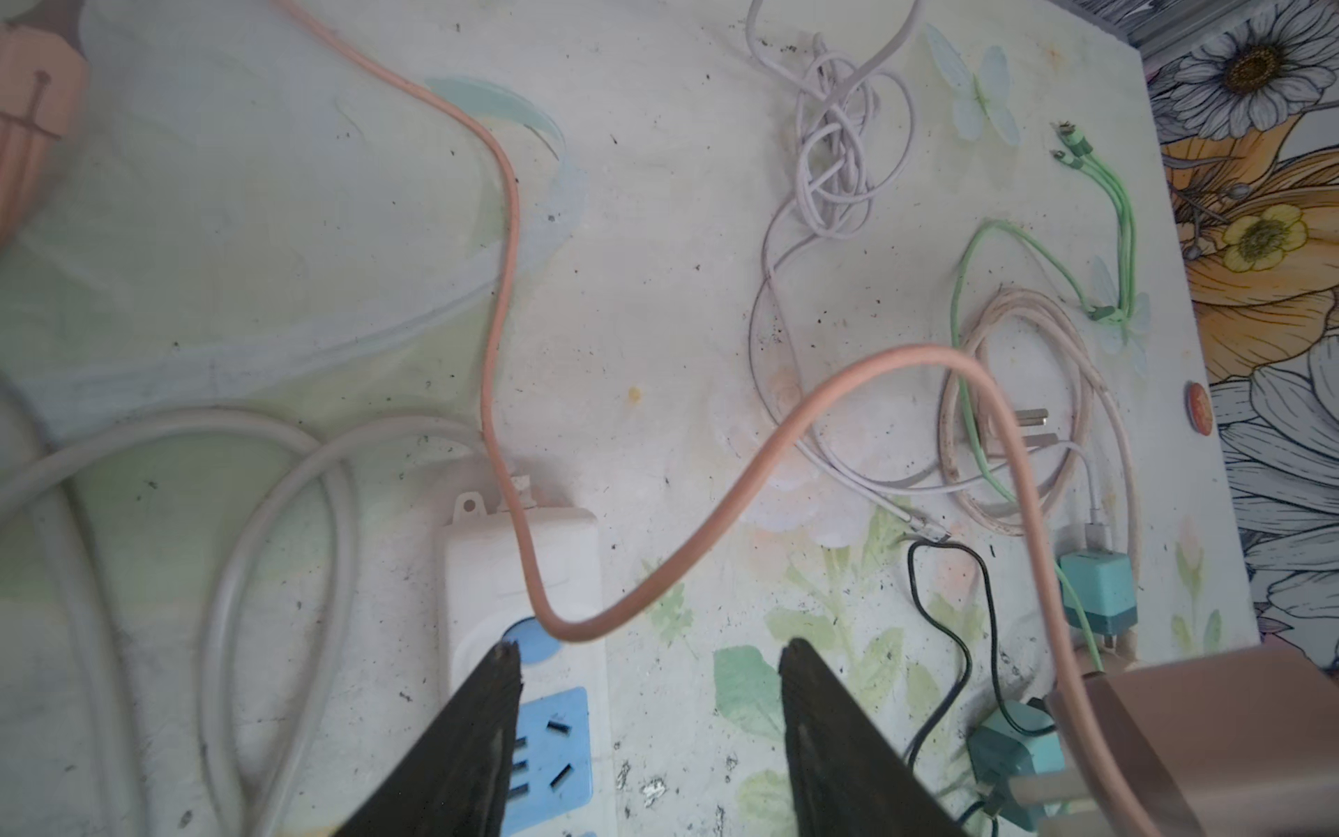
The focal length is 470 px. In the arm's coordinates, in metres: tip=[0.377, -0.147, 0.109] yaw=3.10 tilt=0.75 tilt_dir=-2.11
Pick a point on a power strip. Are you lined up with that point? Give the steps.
Power strip: pixel (560, 794)
Going straight down, the gripper lands at: (563, 603)
Offset right in the image ≈ 0.001 m
Offset up in the image ≈ -0.054 m
Image right, in the arm's axes = (cos(yaw), sin(yaw)) = (cos(3.10), sin(3.10)) = (-0.999, 0.042)
Image up, in the arm's axes = (-sin(yaw), cos(yaw)) = (-0.042, -0.999)
Move = offset right · image right + offset up · image up = 0.001 · (-0.999, 0.042) + (-0.054) · (-0.042, -0.999) = (0.001, 0.054) m
Goal = tip + move = (0.377, -0.147) + (0.001, 0.054) = (0.378, -0.093) m
Distance to move = √(0.001² + 0.054²) = 0.054 m
Lined up (within 0.02 m)? 0.054 ≥ 0.02, so no
